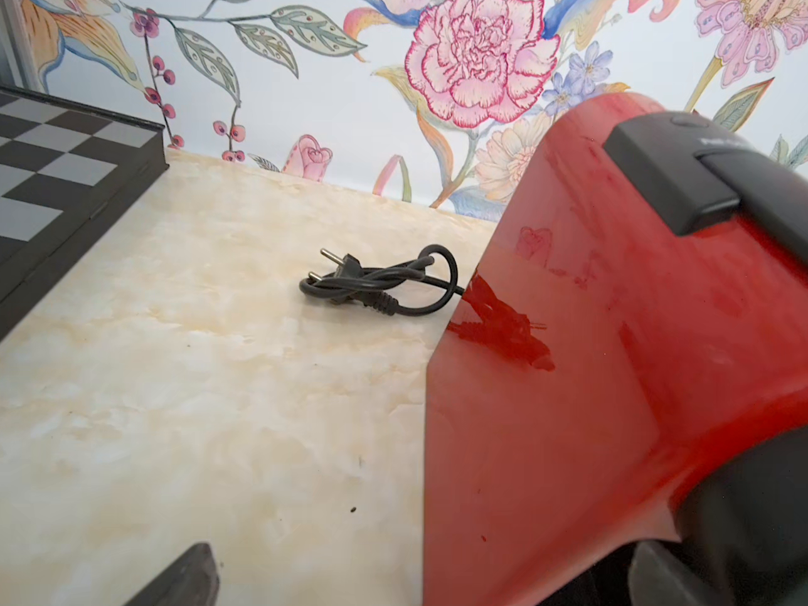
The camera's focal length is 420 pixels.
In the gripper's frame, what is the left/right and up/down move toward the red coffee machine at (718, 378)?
Right by 6.3 centimeters / up by 3.8 centimeters.
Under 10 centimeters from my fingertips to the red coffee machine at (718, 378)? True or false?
True.
